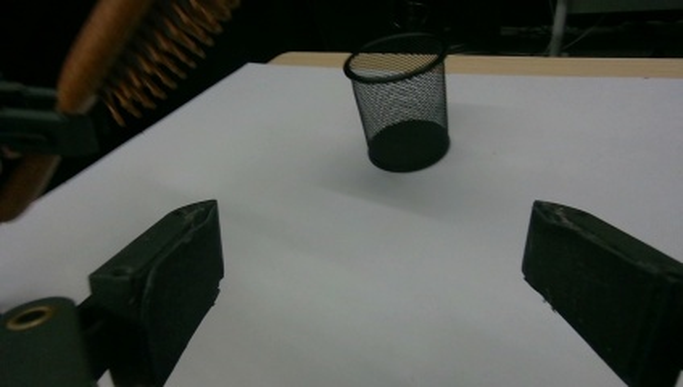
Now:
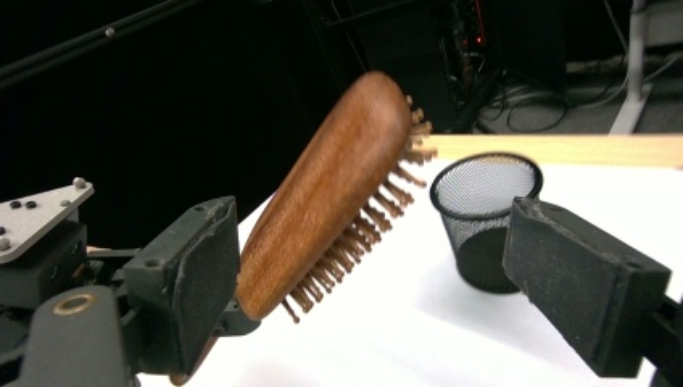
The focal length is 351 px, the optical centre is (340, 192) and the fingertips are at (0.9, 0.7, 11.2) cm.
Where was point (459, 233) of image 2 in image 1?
[368, 102]
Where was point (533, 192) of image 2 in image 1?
[439, 59]
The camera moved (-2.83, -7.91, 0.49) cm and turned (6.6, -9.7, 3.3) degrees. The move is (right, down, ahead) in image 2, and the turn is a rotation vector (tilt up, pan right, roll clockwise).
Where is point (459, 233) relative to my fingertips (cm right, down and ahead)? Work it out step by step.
Match in image 1: (368, 102)
Lens distortion: small
Without the rotation = (368, 102) rotated by (-6.6, 9.7, -3.3) degrees = (424, 139)
Shift in y = 139 − 233 = -94 px
Pixels from centre = 139 − 192 = -53 px
Depth = (focal length × move down − pixels from centre × move ahead) / shift = (351 × (-7.91) − (-53) × 0.49) / (-94) = (-2776.41 − (-25.97)) / (-94) = -2750.44 / (-94) = 29.3 cm
Right of the camera = (x − centre x) × depth / focal length = (459 − 340) × 29.3 / 351 = 9.9 cm
Down from the camera = (y − centre y) × depth / focal length = (233 − 192) × 29.3 / 351 = 3.4 cm
From the fingertips = (right, down, depth) − fingertips = (9.9, 3.4, 29.3) − (0.9, 0.7, 11.2) = (9.0, 2.7, 18.1) cm
Between the fingers? no
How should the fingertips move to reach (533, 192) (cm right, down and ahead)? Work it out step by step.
Match in image 1: (439, 59)
Lens distortion: small
Without the rotation = (439, 59) rotated by (-6.6, 9.7, -3.3) degrees = (495, 90)
Shift in y = 90 − 192 = -102 px
Pixels from centre = 90 − 192 = -102 px
Depth = (focal length × move down − pixels from centre × move ahead) / shift = (351 × (-7.91) − (-102) × 0.49) / (-102) = (-2776.41 − (-49.98)) / (-102) = -2726.43 / (-102) = 26.7 cm
Right of the camera = (x − centre x) × depth / focal length = (533 − 340) × 26.7 / 351 = 14.7 cm
Down from the camera = (y − centre y) × depth / focal length = (192 − 192) × 26.7 / 351 = 0.0 cm
From the fingertips = (right, down, depth) − fingertips = (14.7, 0.0, 26.7) − (0.9, 0.7, 11.2) = (13.8, -0.7, 15.5) cm
Between the fingers? no
